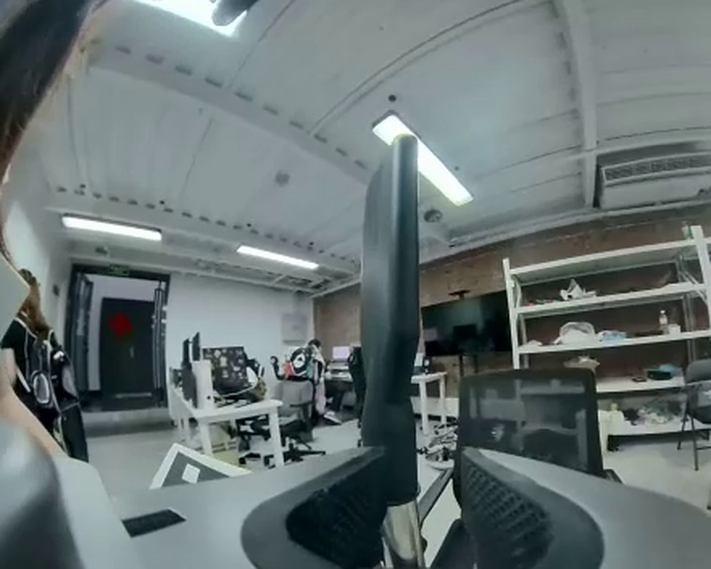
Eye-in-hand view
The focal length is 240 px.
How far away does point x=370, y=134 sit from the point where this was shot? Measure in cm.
The depth is 215 centimetres.

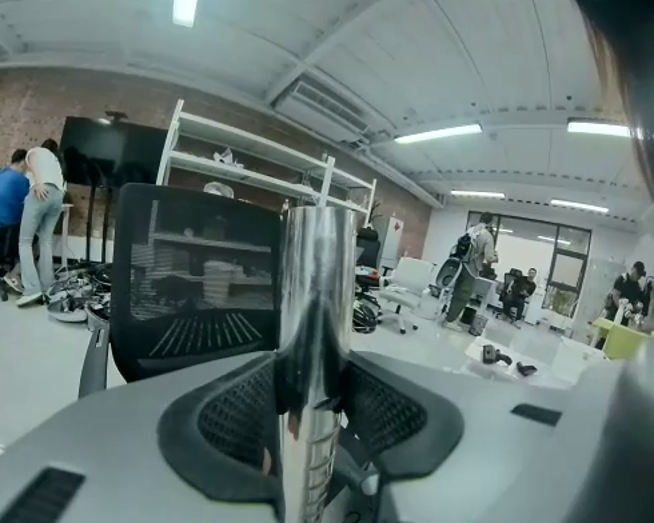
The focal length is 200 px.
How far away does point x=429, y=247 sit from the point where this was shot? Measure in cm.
The depth is 637 centimetres.

